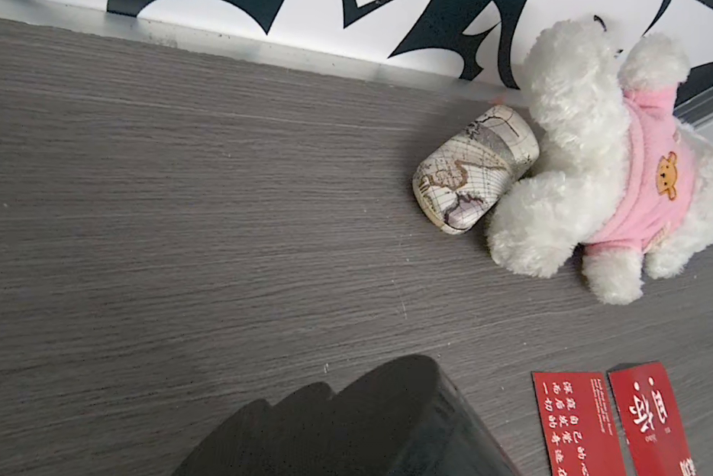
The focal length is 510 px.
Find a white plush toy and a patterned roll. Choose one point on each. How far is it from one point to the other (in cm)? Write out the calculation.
White plush toy: pixel (630, 189), depth ≈ 44.5 cm
Patterned roll: pixel (472, 170), depth ≈ 41.2 cm
Difference across the image ≈ 14.8 cm
Depth difference = 44.5 - 41.2 = 3.3 cm
Total distance = √(difference across the image² + depth difference²) = √(14.8² + 3.3²) = 15.2 cm
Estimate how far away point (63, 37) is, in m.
0.315
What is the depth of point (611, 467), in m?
0.446
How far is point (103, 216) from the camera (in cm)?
29.5
